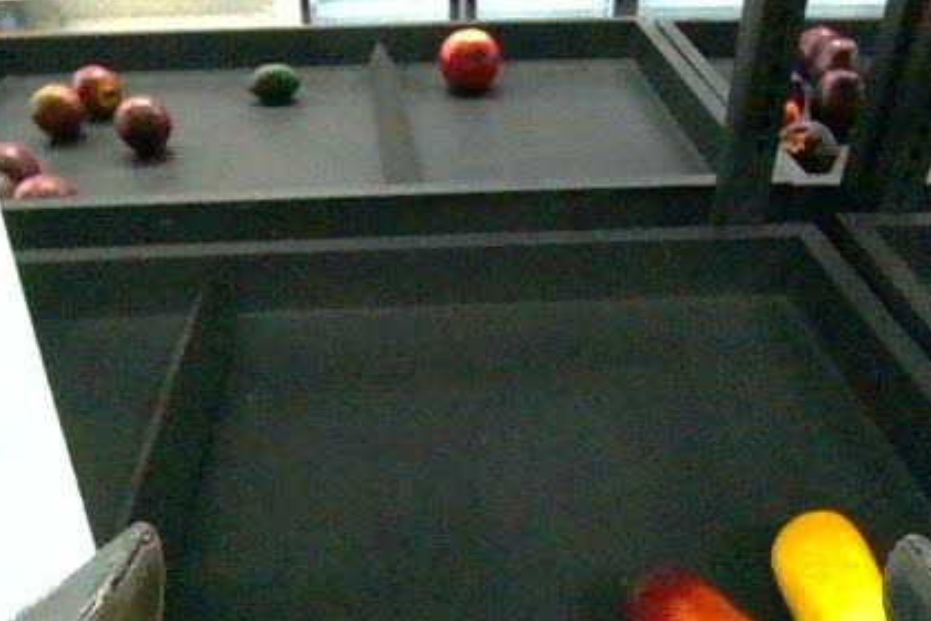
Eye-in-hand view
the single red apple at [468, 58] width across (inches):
4
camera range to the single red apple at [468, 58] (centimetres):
140
